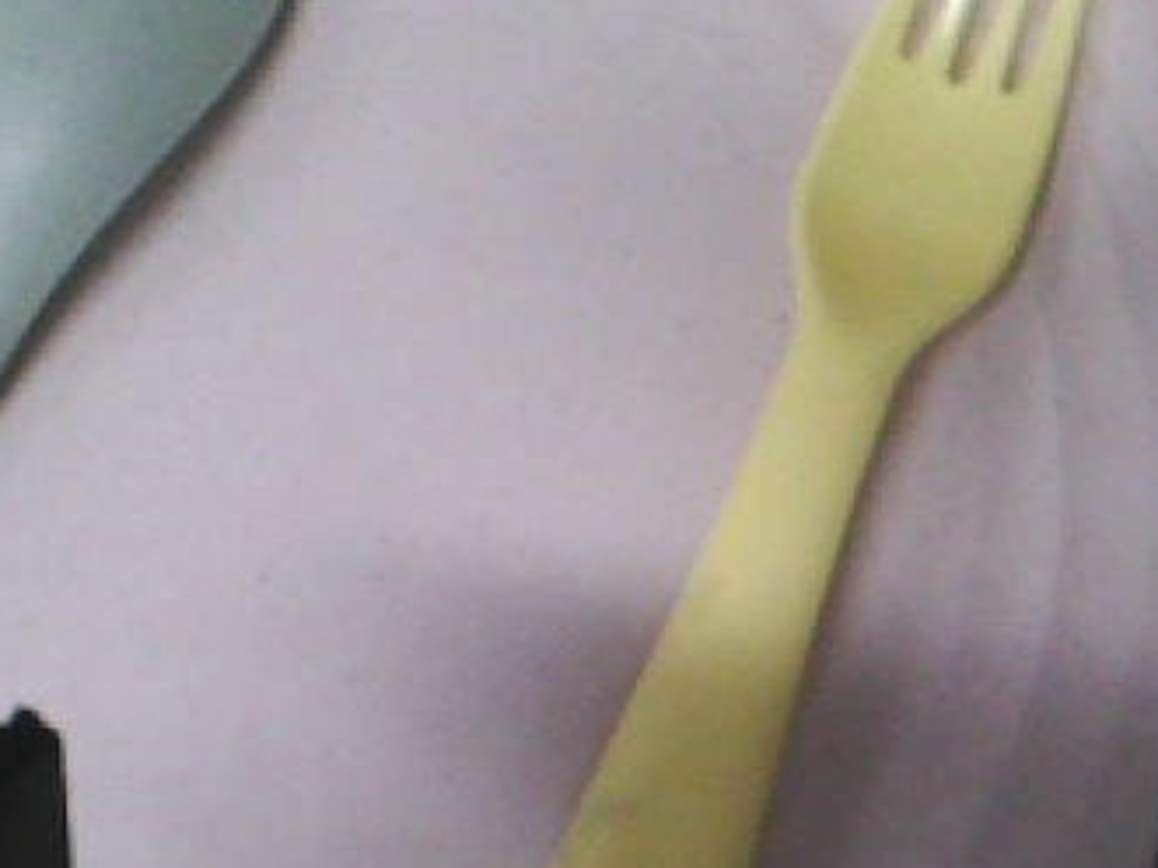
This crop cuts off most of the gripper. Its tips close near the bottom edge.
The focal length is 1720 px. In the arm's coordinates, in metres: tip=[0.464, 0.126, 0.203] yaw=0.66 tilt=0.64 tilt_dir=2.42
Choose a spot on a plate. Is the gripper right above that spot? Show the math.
Plate: at (320, 523)
Where the gripper would land: (701, 832)
Gap right in the image ≈ -0.043 m
Gap up in the image ≈ 0.036 m
Image right, in the arm's axes = (cos(yaw), sin(yaw)) = (cos(0.66), sin(0.66)) = (0.790, 0.613)
Image up, in the arm's axes = (-sin(yaw), cos(yaw)) = (-0.613, 0.790)
Move = gap right × image right + gap up × image up = -0.043 × (0.790, 0.613) + 0.036 × (-0.613, 0.790) = (-0.056, 0.002) m
Goal = tip + move = (0.464, 0.126) + (-0.056, 0.002) = (0.408, 0.128) m
Distance to move = √((-0.056)² + 0.002²) = 0.056 m
Lined up (within 0.02 m)? 0.056 ≥ 0.02, so no
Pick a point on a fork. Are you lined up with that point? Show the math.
Fork: at (935, 148)
Where the gripper would land: (701, 832)
Gap right in the image ≈ 0.030 m
Gap up in the image ≈ 0.074 m
Image right, in the arm's axes = (cos(yaw), sin(yaw)) = (cos(0.66), sin(0.66)) = (0.790, 0.613)
Image up, in the arm's axes = (-sin(yaw), cos(yaw)) = (-0.613, 0.790)
Move = gap right × image right + gap up × image up = 0.030 × (0.790, 0.613) + 0.074 × (-0.613, 0.790) = (-0.022, 0.077) m
Goal = tip + move = (0.464, 0.126) + (-0.022, 0.077) = (0.442, 0.203) m
Distance to move = √((-0.022)² + 0.077²) = 0.080 m
Lined up (within 0.02 m)? 0.080 ≥ 0.02, so no
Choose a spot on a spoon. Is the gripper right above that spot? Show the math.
Spoon: at (117, 15)
Where the gripper would land: (701, 832)
Gap right in the image ≈ -0.062 m
Gap up in the image ≈ 0.093 m
Image right, in the arm's axes = (cos(yaw), sin(yaw)) = (cos(0.66), sin(0.66)) = (0.790, 0.613)
Image up, in the arm's axes = (-sin(yaw), cos(yaw)) = (-0.613, 0.790)
Move = gap right × image right + gap up × image up = -0.062 × (0.790, 0.613) + 0.093 × (-0.613, 0.790) = (-0.106, 0.035) m
Goal = tip + move = (0.464, 0.126) + (-0.106, 0.035) = (0.358, 0.161) m
Distance to move = √((-0.106)² + 0.035²) = 0.112 m
Lined up (within 0.02 m)? 0.112 ≥ 0.02, so no
